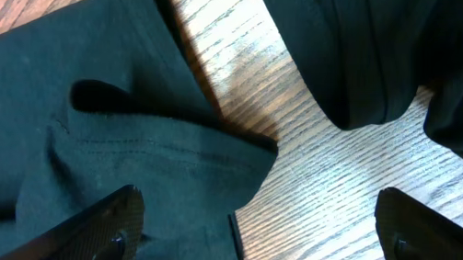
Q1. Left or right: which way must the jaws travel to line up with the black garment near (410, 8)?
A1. right

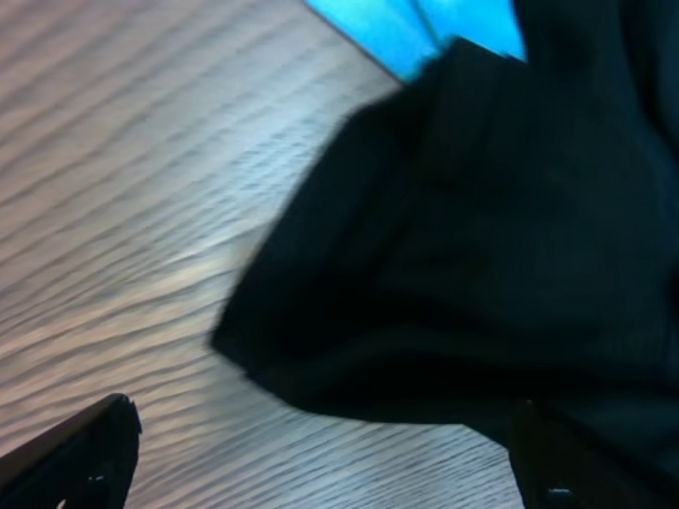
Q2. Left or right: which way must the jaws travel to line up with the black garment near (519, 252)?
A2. right

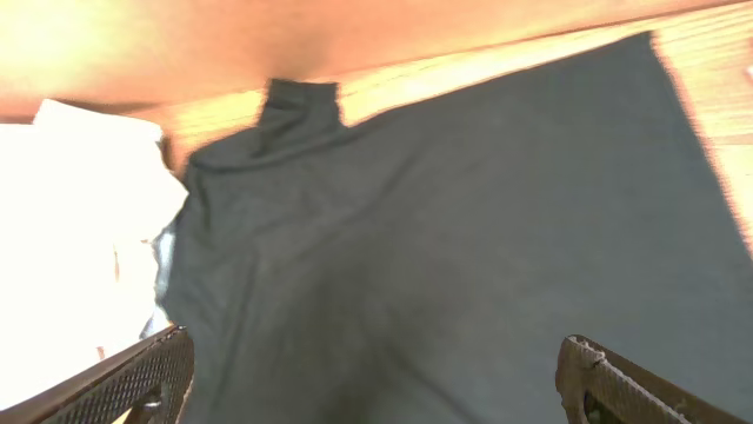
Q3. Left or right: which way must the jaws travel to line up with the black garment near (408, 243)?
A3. right

